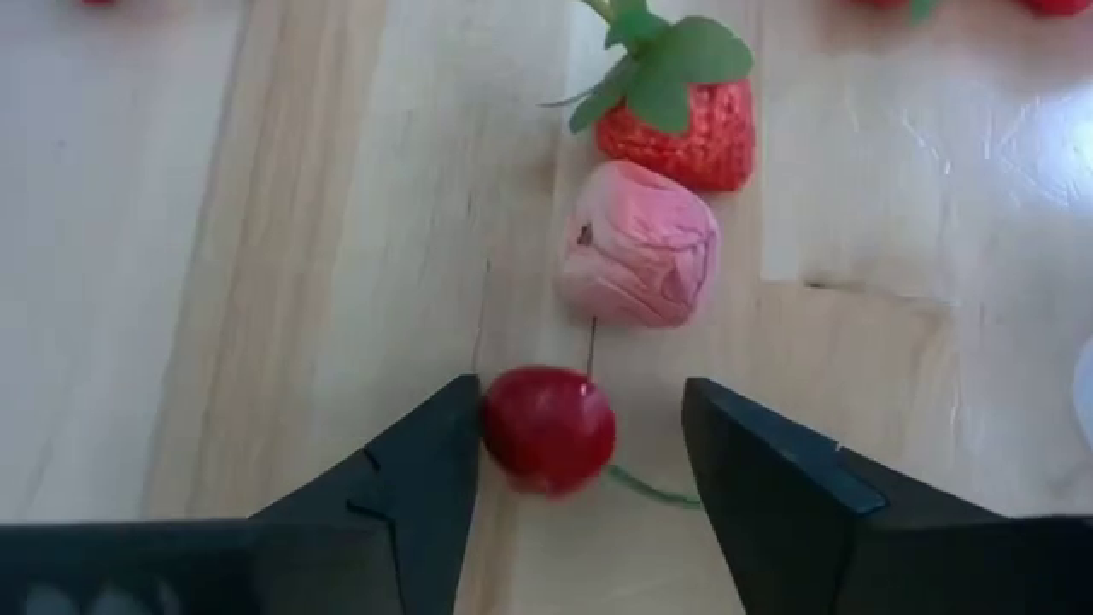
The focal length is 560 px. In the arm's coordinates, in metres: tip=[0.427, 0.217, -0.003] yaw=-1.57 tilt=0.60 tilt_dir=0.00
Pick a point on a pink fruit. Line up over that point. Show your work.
Pink fruit: pixel (641, 246)
Going straight down, the gripper lands at: (599, 403)
Offset right in the picture ≈ 0.007 m
Offset up in the picture ≈ 0.026 m
Picture right, in the arm's axes = (cos(yaw), sin(yaw)) = (cos(-1.57), sin(-1.57)) = (0.001, -1.000)
Picture up, in the arm's axes = (-sin(yaw), cos(yaw)) = (1.000, 0.001)
Move = offset right * picture right + offset up * picture up = 0.007 * (0.001, -1.000) + 0.026 * (1.000, 0.001) = (0.026, -0.007) m
New position = tip + move = (0.427, 0.217) + (0.026, -0.007) = (0.453, 0.210) m
Length of the move = sqrt(0.026^2 + (-0.007)^2) = 0.027 m
Lined up to begin with (within 0.02 m)? 0.027 >= 0.02, so no
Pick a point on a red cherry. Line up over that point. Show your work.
Red cherry: pixel (547, 427)
Going straight down, the gripper lands at: (599, 403)
Offset right in the picture ≈ -0.010 m
Offset up in the picture ≈ -0.005 m
Picture right, in the arm's axes = (cos(yaw), sin(yaw)) = (cos(-1.57), sin(-1.57)) = (0.001, -1.000)
Picture up, in the arm's axes = (-sin(yaw), cos(yaw)) = (1.000, 0.001)
Move = offset right * picture right + offset up * picture up = -0.010 * (0.001, -1.000) + (-0.005) * (1.000, 0.001) = (-0.005, 0.010) m
New position = tip + move = (0.427, 0.217) + (-0.005, 0.010) = (0.422, 0.227) m
Length of the move = sqrt((-0.005)^2 + 0.010^2) = 0.011 m
Lined up to begin with (within 0.02 m)? 0.011 < 0.02, so yes
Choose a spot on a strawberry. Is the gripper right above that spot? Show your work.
Strawberry: pixel (683, 110)
Going straight down, the gripper lands at: (599, 403)
Offset right in the picture ≈ 0.014 m
Offset up in the picture ≈ 0.050 m
Picture right, in the arm's axes = (cos(yaw), sin(yaw)) = (cos(-1.57), sin(-1.57)) = (0.001, -1.000)
Picture up, in the arm's axes = (-sin(yaw), cos(yaw)) = (1.000, 0.001)
Move = offset right * picture right + offset up * picture up = 0.014 * (0.001, -1.000) + 0.050 * (1.000, 0.001) = (0.050, -0.014) m
New position = tip + move = (0.427, 0.217) + (0.050, -0.014) = (0.477, 0.203) m
Length of the move = sqrt(0.050^2 + (-0.014)^2) = 0.052 m
Lined up (within 0.02 m)? 0.052 >= 0.02, so no
